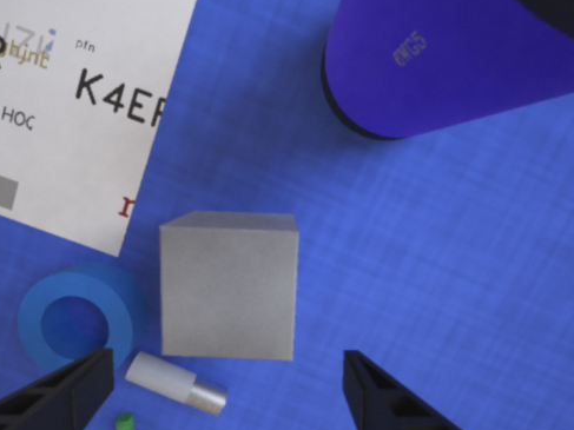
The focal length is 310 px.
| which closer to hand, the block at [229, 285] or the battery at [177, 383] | block |
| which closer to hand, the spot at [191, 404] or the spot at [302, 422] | spot at [191, 404] |
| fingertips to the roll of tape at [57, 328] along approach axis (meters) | 0.071 |
